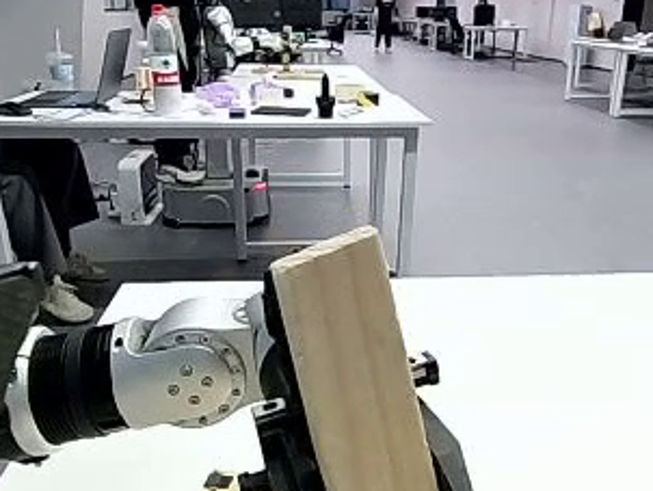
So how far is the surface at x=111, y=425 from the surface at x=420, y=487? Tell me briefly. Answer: Around 19.5 centimeters, point to point.
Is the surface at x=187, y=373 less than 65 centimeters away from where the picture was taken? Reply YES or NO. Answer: YES.
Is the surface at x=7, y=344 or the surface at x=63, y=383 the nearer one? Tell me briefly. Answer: That's the surface at x=7, y=344.
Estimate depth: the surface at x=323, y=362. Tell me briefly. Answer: Roughly 20.5 centimeters.
